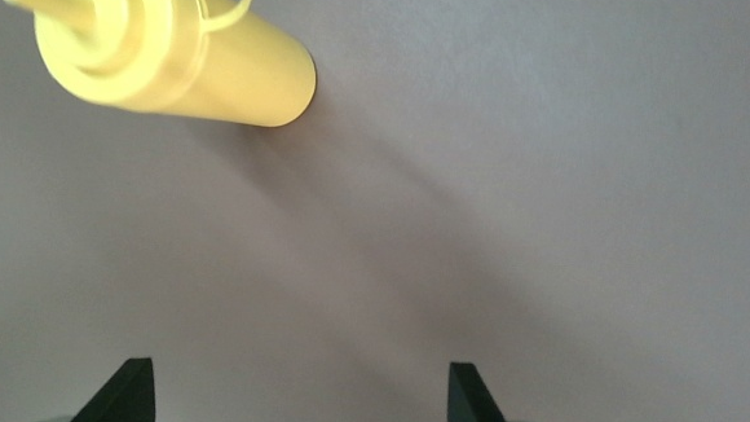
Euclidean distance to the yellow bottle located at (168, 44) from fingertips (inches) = 4.9
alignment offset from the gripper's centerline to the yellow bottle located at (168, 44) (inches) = 2.0 to the left / 4.3 up
